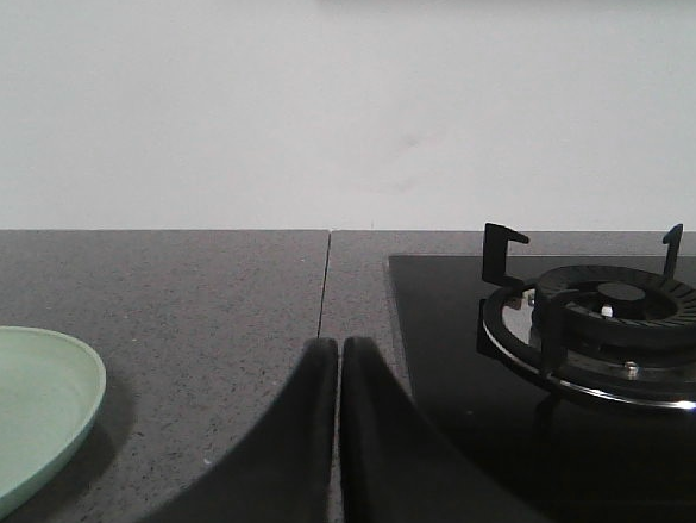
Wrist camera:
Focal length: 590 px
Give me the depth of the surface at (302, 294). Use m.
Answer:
0.490 m
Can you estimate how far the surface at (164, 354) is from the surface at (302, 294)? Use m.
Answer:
0.130 m
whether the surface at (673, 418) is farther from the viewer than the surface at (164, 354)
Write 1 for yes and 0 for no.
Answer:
0
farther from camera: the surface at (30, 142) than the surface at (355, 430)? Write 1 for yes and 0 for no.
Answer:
1
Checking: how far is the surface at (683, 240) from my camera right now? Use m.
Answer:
0.643 m
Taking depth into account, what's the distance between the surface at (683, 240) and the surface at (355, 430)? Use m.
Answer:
0.659 m
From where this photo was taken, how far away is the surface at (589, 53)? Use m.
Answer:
0.602 m
